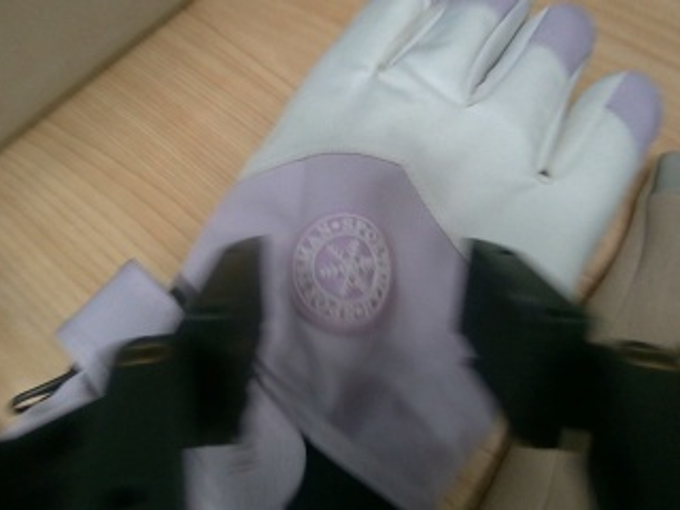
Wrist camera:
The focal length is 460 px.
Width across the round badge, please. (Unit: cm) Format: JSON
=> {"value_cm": 2.0}
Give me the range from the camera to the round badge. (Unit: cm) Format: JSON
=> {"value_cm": 9.3}
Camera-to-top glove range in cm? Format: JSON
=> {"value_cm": 9.9}
